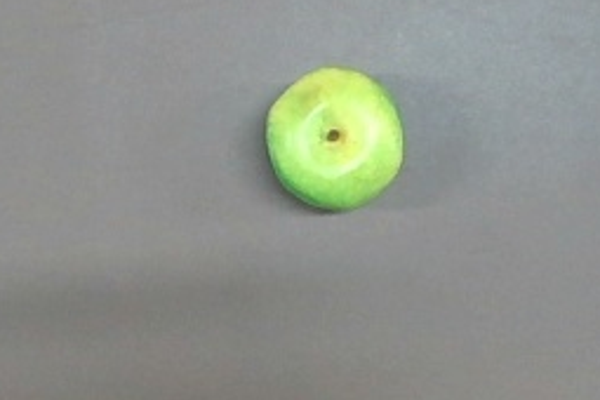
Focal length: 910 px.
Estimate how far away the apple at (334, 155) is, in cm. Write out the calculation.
Actual span ~ 8.0 cm
Endpoints: (334, 67), (334, 208)
Span in pixels = 208 - 67 = 141 px
Distance from the camera = focal length * actual span / span in pixels = 910 * 8.0 / 141 = 51.6 cm
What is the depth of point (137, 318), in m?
0.59
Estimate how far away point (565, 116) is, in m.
0.56
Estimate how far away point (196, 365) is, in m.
0.60
